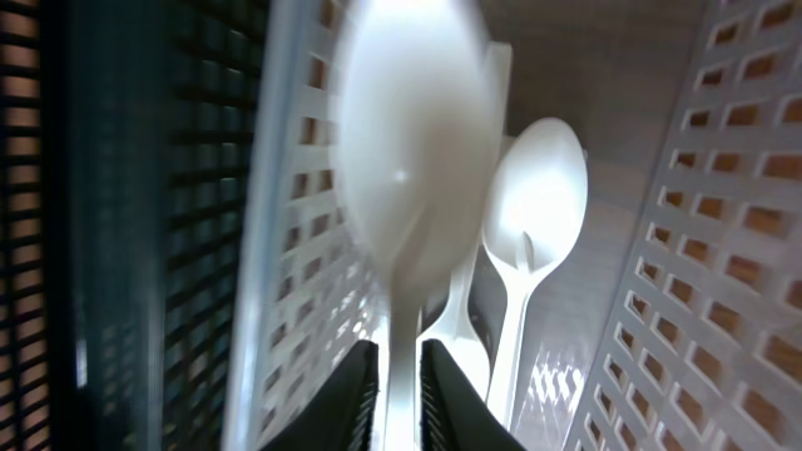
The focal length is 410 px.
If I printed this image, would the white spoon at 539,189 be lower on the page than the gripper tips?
No.
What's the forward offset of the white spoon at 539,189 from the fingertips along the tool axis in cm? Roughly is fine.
About 7 cm along the axis.
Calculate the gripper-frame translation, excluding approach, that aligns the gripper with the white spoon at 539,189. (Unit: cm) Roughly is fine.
The offset is 5 cm right and 2 cm up.
